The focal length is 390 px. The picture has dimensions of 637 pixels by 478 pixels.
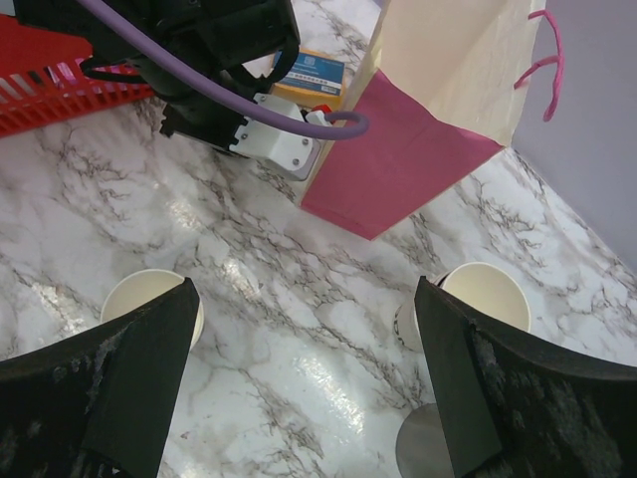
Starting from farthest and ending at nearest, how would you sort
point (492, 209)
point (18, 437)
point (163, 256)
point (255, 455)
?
point (492, 209), point (163, 256), point (255, 455), point (18, 437)

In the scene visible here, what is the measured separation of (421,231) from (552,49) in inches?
10.83

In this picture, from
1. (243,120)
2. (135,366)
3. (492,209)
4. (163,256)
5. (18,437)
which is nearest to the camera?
(18,437)

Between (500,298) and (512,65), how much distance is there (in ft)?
0.669

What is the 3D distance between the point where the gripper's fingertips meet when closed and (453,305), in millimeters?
56

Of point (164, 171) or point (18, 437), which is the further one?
point (164, 171)

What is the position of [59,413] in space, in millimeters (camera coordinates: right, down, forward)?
(-49, 32, 72)

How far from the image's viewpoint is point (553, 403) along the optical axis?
6.2cm

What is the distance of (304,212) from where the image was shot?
519mm

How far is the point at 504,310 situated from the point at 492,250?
0.198 metres

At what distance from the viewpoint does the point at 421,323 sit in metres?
0.144

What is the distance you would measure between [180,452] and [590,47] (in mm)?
648

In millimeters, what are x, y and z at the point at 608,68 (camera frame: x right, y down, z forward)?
(331, -199, 444)

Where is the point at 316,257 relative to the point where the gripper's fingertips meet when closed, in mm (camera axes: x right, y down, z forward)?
(-1, 1, 355)

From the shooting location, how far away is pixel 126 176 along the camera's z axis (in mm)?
495

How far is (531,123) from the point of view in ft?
1.840

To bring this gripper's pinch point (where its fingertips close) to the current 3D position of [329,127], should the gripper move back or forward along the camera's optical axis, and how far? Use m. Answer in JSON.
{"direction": "forward", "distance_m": 0.084}

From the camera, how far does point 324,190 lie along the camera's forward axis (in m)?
0.433

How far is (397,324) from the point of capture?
0.464 m

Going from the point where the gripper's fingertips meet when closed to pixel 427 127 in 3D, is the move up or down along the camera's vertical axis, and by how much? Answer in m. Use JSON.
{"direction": "up", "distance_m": 0.100}

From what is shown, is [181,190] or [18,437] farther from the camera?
[181,190]

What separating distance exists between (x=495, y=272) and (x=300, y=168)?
0.203m

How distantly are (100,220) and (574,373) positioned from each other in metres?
0.518

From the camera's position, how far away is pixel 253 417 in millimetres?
439

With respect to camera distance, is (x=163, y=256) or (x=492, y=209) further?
(x=492, y=209)

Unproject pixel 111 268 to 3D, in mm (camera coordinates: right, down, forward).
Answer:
(-249, 32, 461)

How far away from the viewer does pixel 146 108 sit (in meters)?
0.526
